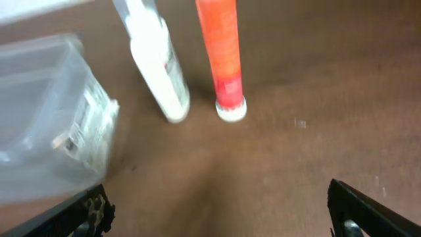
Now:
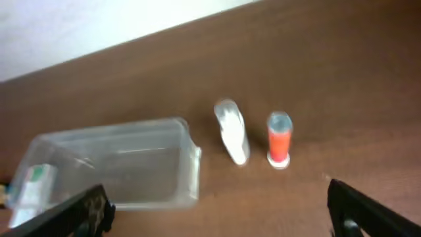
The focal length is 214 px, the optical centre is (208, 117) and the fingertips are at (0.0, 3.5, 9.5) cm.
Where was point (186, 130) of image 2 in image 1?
[79, 52]
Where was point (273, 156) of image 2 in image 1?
[221, 94]
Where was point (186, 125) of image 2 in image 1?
[82, 48]
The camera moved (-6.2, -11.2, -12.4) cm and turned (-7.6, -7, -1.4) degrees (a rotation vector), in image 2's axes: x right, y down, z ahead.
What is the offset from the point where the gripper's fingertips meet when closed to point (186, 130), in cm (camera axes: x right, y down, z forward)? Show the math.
In image 1: (79, 52)
Lens distortion: small
With the camera's turn undone = (79, 52) rotated by (7.6, 7, 1.4) degrees = (109, 22)
Disparity in y = 22 - 130 = -108 px
Pixels from centre = 22 - 117 = -95 px
Depth = (focal length * move down - pixels from centre * move ahead) / disparity = (214 * (-11.2) - (-95) * (-12.4)) / (-108) = (-2396.8 - 1178) / (-108) = -3574.8 / (-108) = 33.1 cm
Right of the camera = (x - centre x) * depth / focal length = (186 - 208) * 33.1 / 214 = -3.4 cm
Down from the camera = (y - centre y) * depth / focal length = (130 - 117) * 33.1 / 214 = 2.0 cm
From the fingertips = (right, down, depth) - fingertips = (-3.4, 2.0, 33.1) - (0.0, 3.5, 9.5) = (-3.4, -1.5, 23.6) cm
Between the fingers? no
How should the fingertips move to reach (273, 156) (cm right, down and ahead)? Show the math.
In image 1: (221, 94)
Lens distortion: small
With the camera's turn undone = (221, 94) rotated by (7.6, 7, 1.4) degrees = (249, 65)
Disparity in y = 65 - 156 = -91 px
Pixels from centre = 65 - 117 = -52 px
Depth = (focal length * move down - pixels from centre * move ahead) / disparity = (214 * (-11.2) - (-52) * (-12.4)) / (-91) = (-2396.8 - 644.8) / (-91) = -3041.6 / (-91) = 33.4 cm
Right of the camera = (x - centre x) * depth / focal length = (273 - 208) * 33.4 / 214 = 10.1 cm
Down from the camera = (y - centre y) * depth / focal length = (156 - 117) * 33.4 / 214 = 6.1 cm
From the fingertips = (right, down, depth) - fingertips = (10.1, 6.1, 33.4) - (0.0, 3.5, 9.5) = (10.1, 2.6, 23.9) cm
Between the fingers? no
